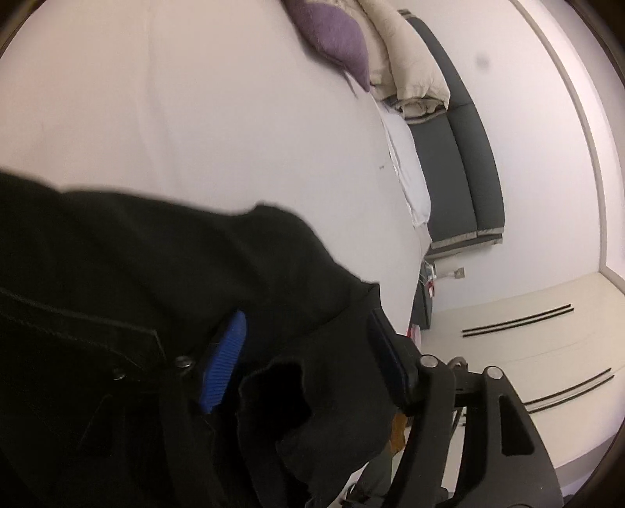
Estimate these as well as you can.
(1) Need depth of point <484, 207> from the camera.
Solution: 137cm
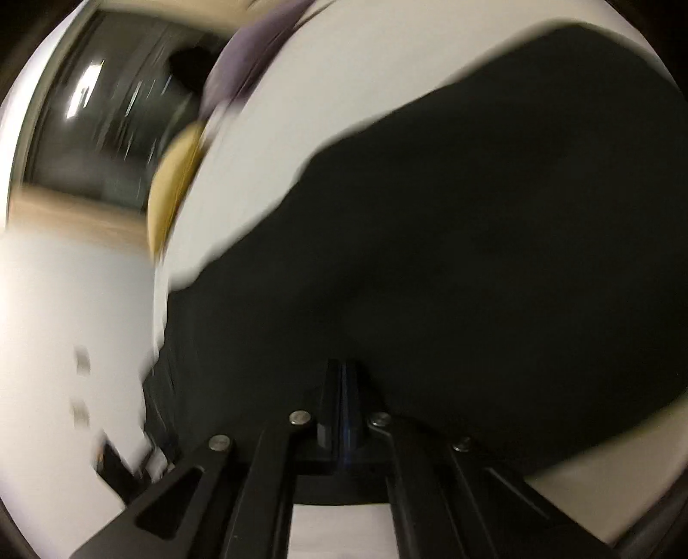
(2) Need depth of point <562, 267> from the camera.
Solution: 8cm
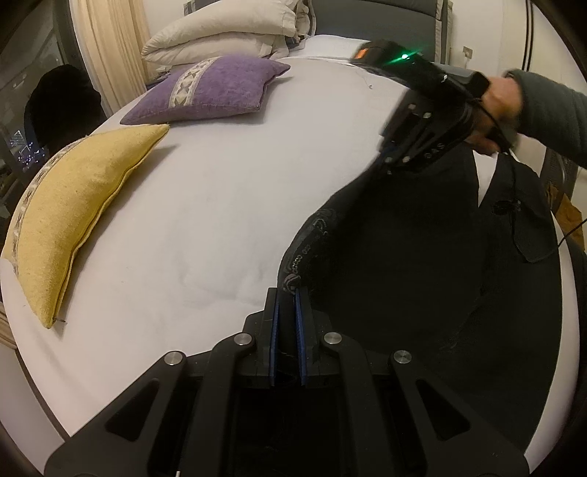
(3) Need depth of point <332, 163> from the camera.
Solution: 34cm
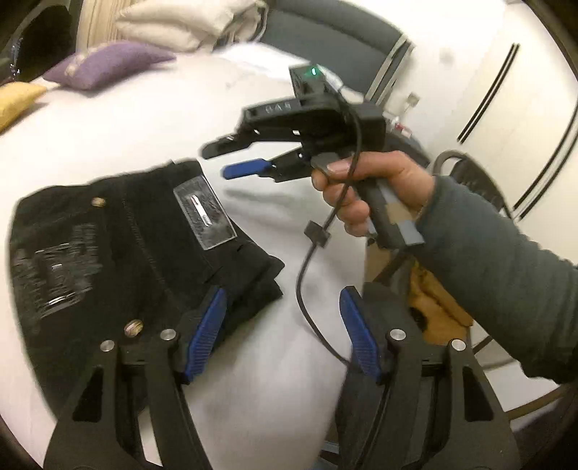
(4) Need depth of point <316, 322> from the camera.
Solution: 25cm
